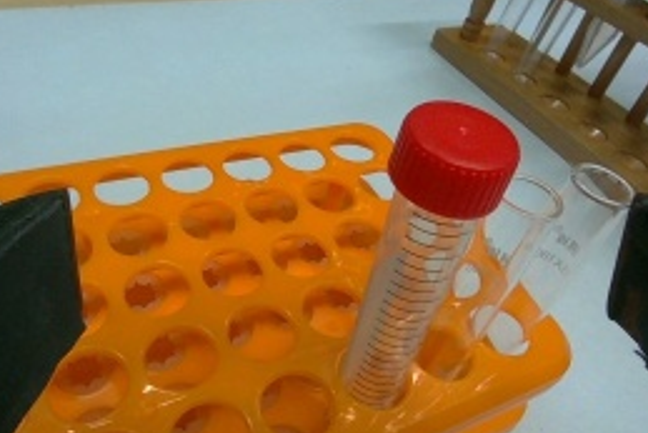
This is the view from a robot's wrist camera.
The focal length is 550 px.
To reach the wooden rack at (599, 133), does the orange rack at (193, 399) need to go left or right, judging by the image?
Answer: right
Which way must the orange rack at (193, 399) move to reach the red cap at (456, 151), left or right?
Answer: right
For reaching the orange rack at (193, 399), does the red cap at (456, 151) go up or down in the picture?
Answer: down
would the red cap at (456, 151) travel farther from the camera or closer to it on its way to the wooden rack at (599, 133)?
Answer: farther
